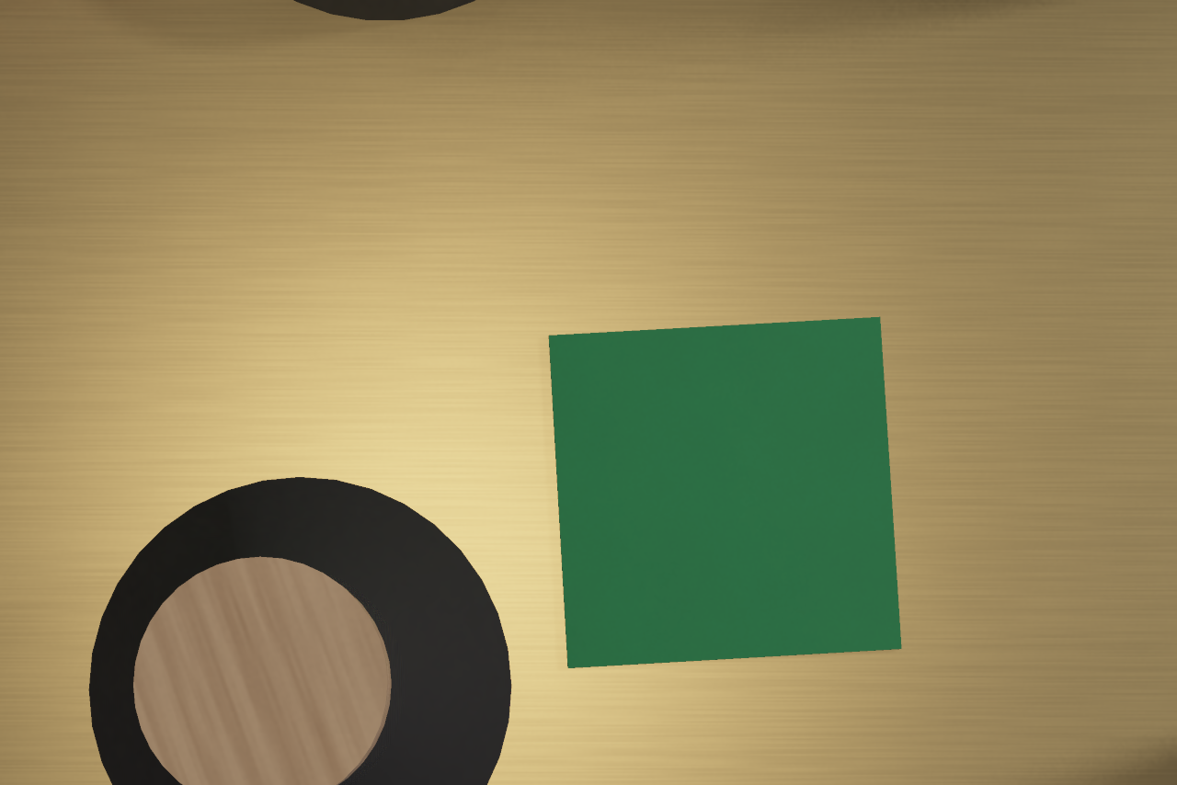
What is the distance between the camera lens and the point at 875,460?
2.268 ft

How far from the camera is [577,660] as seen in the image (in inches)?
27.05

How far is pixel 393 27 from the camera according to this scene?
27.47 inches

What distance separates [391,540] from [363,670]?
7.9 cm

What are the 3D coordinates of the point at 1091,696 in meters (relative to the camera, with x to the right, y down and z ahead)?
(0.090, 0.054, 0.691)

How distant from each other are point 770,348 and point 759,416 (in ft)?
0.04

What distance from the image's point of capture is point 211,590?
0.46 meters

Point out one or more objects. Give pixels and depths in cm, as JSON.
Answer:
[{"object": "bottle", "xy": [300, 648], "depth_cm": 45.8}]

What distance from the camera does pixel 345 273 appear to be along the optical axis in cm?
69.4

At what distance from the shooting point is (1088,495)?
2.276 ft

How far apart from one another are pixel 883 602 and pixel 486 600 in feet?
0.51

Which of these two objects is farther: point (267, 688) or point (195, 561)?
point (195, 561)

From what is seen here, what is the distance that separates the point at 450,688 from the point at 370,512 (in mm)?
31

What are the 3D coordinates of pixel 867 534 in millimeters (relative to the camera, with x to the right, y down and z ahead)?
(50, 25, 690)

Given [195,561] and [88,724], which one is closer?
[195,561]

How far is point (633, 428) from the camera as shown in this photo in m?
0.69

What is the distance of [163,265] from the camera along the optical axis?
69.3 centimetres

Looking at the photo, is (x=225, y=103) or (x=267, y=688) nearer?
(x=267, y=688)
